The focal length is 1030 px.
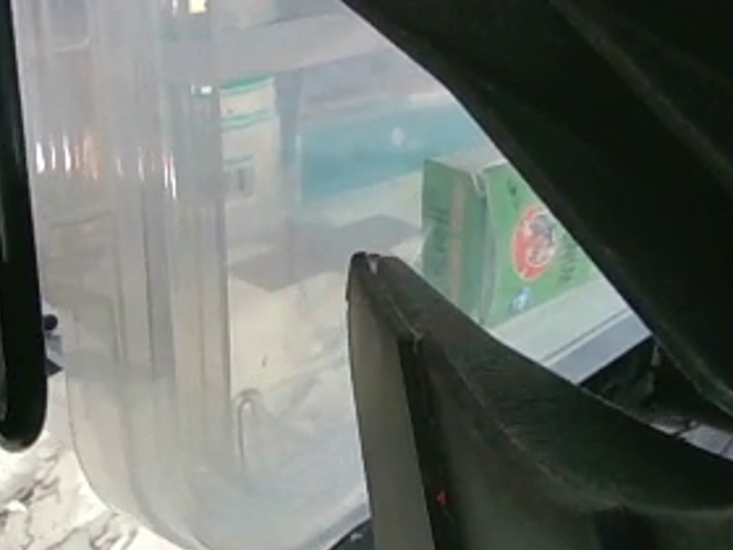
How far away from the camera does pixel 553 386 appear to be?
100mm

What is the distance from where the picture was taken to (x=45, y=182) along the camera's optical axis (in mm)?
132

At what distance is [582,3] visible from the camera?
10.5 centimetres

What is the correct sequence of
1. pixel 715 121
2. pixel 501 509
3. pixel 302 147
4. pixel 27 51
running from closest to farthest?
pixel 501 509 < pixel 715 121 < pixel 27 51 < pixel 302 147

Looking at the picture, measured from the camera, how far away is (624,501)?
67 mm

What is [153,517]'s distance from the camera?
15.1 cm

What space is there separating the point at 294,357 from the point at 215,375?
0.054ft

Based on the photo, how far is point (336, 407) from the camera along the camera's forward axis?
168 millimetres

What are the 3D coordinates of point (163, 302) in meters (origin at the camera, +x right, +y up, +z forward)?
(-0.027, -0.004, 0.137)

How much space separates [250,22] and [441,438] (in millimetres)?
65

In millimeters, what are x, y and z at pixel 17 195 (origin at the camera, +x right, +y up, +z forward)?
(-43, 10, 121)

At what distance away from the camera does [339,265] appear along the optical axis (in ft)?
0.542

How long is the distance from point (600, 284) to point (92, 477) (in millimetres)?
124

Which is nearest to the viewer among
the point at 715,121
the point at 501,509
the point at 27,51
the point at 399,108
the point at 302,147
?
the point at 501,509

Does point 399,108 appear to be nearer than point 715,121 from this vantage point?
No

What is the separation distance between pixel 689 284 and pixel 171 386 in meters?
0.068

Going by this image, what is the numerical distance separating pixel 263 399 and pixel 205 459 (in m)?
0.012

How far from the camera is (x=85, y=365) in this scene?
5.69 inches

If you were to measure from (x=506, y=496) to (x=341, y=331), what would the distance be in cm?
9.4

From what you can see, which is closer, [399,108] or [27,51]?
[27,51]

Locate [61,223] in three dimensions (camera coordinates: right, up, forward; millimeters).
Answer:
(-41, 7, 134)

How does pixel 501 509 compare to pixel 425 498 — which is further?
pixel 425 498

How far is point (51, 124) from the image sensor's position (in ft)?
0.419
